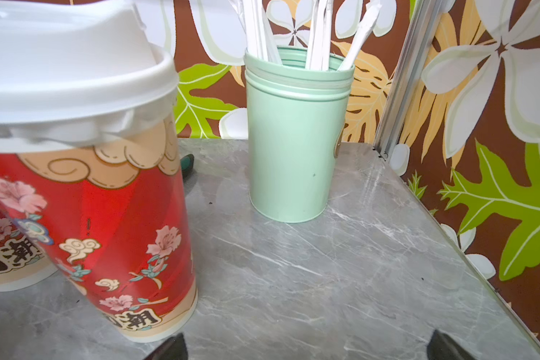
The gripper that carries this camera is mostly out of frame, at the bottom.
Along the tool's pointing axis, how far past the tip is the lid at pixel <51, 63>? Roughly is fine. Reply in plain English. 2 cm along the approach axis.
What 3D move, in the hand's own frame, puts the fingertips on the red cup at pixel <94, 201>? Roughly is fine. Reply in plain English. Head 8 cm left, 5 cm up and 3 cm forward.
Is the lid at pixel <51, 63> leftward or rightward of the gripper? Reply in plain English. left
